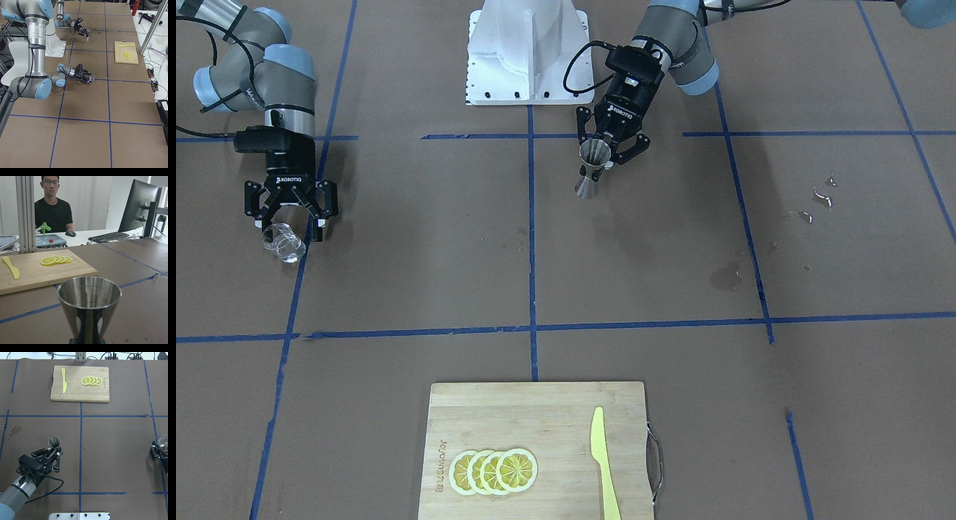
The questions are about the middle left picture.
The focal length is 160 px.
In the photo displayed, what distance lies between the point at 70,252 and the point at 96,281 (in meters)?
0.48

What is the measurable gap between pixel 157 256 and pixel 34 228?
0.59 m

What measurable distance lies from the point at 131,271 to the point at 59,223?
133.0cm

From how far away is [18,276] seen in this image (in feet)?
1.53

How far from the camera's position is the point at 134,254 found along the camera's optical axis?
0.79 m

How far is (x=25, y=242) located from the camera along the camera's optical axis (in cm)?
66.6

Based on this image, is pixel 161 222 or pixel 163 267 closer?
pixel 163 267

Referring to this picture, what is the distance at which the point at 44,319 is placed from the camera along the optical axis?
1.145 ft

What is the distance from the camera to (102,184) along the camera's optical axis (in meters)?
2.40

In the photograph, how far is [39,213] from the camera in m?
1.70

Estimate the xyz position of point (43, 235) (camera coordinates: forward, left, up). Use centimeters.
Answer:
(124.6, 31.0, 18.8)

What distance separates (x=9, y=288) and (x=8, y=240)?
0.76 m

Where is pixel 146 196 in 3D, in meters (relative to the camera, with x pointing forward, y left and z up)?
(1.163, -0.436, 0.442)

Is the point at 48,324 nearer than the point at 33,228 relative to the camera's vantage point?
Yes

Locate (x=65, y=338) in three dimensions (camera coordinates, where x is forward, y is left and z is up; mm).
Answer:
(311, 35, -150)

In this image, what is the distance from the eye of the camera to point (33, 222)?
0.66 metres

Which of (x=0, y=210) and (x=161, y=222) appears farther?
(x=0, y=210)

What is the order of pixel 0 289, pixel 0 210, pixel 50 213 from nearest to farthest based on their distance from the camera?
pixel 0 289 < pixel 50 213 < pixel 0 210

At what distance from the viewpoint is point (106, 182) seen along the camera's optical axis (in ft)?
7.71

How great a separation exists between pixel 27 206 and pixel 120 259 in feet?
1.44

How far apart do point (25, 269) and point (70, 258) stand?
0.18 metres

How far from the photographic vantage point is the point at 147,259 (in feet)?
2.44

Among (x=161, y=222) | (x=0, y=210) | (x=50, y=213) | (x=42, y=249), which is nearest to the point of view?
(x=42, y=249)
